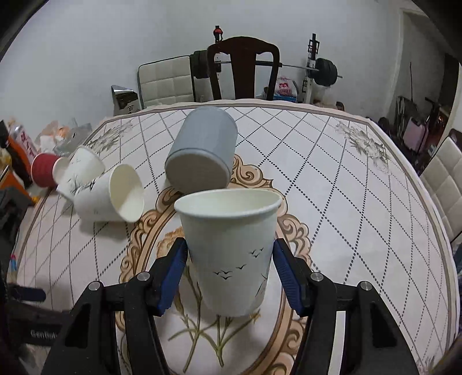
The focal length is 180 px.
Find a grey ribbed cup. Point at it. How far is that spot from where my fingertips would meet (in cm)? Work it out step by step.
Where the fingertips would meet: pixel (231, 245), depth ≈ 12.9 cm
Grey ribbed cup: pixel (202, 150), depth ≈ 17.5 cm
Forward = object depth - fingertip depth = 17.5 - 12.9 = 4.6 cm
Right of the fingertips ≈ -2.8 cm
Down from the fingertips ≈ -8.3 cm
Distance = sqrt(forward^2 + right^2 + down^2) = sqrt(4.6^2 + (-2.8)^2 + (-8.3)^2) = 9.9 cm
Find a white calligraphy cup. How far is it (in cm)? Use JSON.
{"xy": [110, 196], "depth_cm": 15.8}
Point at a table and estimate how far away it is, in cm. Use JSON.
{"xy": [361, 216], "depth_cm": 19.9}
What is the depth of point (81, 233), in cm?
19.7
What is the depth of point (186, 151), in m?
0.173
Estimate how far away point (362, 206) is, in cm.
21.0
